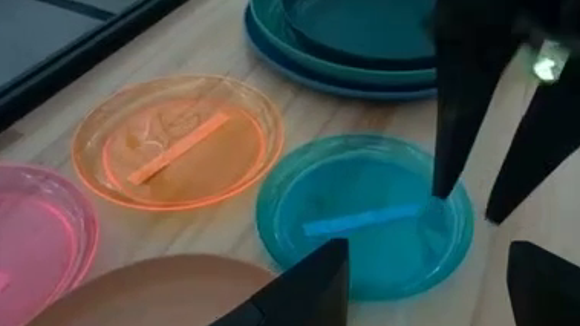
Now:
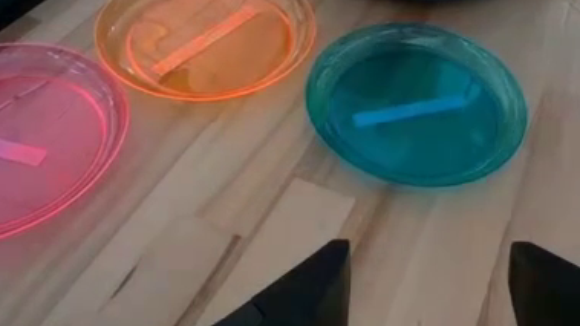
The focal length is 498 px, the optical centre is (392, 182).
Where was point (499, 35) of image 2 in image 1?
hidden
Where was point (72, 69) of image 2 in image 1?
[45, 188]
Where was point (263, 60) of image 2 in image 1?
[233, 167]
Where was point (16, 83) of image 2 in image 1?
out of view
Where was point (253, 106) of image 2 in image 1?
[223, 214]
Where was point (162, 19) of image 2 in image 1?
[136, 131]
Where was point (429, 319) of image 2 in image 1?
out of view
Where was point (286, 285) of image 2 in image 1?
on the gripper
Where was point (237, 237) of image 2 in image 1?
out of view
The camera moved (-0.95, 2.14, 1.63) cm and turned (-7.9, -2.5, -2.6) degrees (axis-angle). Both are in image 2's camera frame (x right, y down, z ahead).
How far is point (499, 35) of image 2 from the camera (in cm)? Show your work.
Same point in image 1: hidden, so can't triangulate
Depth ~ 42.4 cm
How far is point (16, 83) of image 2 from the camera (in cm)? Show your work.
Same point in image 1: out of view, so can't triangulate
Depth ~ 33.2 cm
